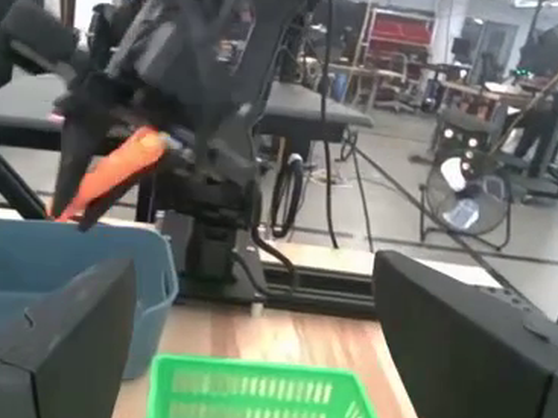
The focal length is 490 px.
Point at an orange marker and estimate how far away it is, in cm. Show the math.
Location: (140, 151)
Endpoints: (62, 212), (159, 136)
Apparent size = sqrt((159 - 62)^2 + (212 - 136)^2) = 123 px
True size: about 8.2 cm
Distance = focal length * true size / apparent size = 490 * 8.2 / 123 = 32.7 cm
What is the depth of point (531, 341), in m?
0.064
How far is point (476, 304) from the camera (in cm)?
7.7
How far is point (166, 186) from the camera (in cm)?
51.5
